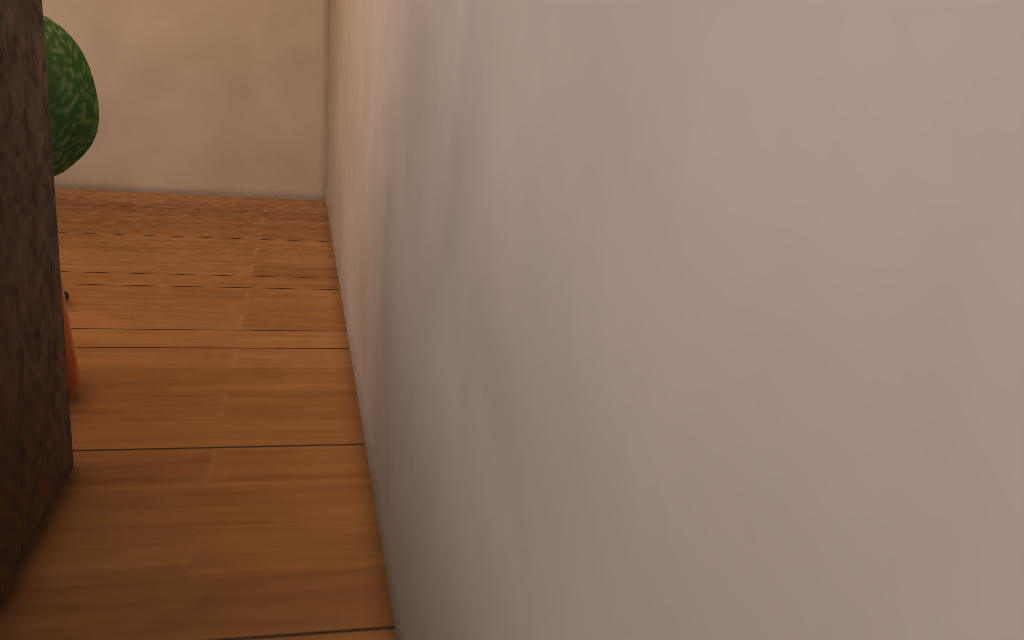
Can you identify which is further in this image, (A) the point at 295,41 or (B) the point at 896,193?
(A) the point at 295,41

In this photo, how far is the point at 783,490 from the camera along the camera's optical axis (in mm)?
222

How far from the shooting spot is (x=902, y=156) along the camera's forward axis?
7.07 inches

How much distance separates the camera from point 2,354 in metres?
1.018

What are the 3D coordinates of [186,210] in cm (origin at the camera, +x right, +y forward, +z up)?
(-129.8, 342.4, 43.7)

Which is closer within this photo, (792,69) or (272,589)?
(792,69)

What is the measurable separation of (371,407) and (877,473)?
1.282m

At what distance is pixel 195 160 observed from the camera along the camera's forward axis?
3.730 metres

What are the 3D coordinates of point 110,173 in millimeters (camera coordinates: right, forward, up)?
(-1715, 3668, 626)

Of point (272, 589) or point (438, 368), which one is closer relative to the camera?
point (438, 368)

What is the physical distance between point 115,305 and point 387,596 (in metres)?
1.417

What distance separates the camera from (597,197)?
1.189ft

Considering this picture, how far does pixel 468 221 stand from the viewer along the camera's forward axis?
2.085 feet

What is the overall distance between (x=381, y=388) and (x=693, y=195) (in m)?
1.029

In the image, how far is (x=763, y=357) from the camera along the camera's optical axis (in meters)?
0.232

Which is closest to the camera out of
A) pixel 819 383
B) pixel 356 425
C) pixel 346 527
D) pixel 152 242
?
pixel 819 383

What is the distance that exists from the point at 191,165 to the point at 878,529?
390.7 cm

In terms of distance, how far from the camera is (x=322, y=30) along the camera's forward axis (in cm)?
369.1

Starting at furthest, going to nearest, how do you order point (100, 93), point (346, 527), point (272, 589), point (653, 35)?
point (100, 93) > point (346, 527) > point (272, 589) > point (653, 35)

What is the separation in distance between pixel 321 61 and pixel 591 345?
3649 millimetres

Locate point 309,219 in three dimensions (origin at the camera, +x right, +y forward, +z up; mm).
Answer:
(-816, 3462, 405)

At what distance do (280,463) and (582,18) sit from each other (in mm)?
1196

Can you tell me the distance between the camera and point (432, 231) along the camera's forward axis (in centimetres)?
80.5
